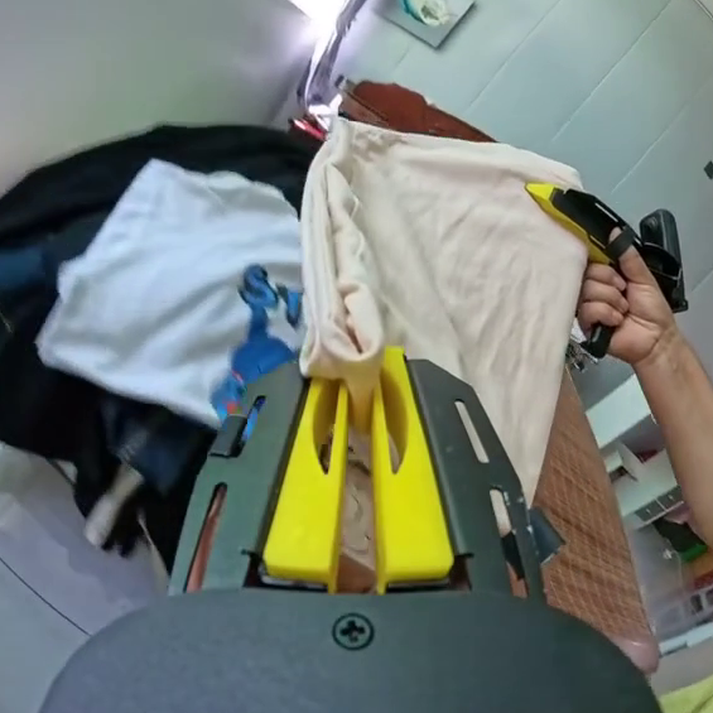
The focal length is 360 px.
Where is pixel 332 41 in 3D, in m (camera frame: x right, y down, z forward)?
(-0.139, -1.880, 1.636)

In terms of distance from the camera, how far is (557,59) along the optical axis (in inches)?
55.63

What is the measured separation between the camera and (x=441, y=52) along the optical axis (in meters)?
1.621

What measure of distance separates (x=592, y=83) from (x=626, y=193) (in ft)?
2.323

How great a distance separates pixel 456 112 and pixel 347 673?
8.001ft

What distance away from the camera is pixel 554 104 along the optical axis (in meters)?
1.583

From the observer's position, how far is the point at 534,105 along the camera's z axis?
1.634 m

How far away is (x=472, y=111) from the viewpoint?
5.891 ft

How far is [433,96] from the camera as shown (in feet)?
5.960

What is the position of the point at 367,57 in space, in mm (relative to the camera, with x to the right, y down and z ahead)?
(75, -1852, 1757)

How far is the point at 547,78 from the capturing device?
150.7cm

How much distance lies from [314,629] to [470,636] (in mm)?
25

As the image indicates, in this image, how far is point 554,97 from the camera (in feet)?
5.115

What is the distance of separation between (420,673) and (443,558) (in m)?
0.025

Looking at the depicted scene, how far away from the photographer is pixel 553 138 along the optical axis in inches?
67.43

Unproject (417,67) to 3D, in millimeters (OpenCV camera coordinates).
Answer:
(370, -1741, 1723)
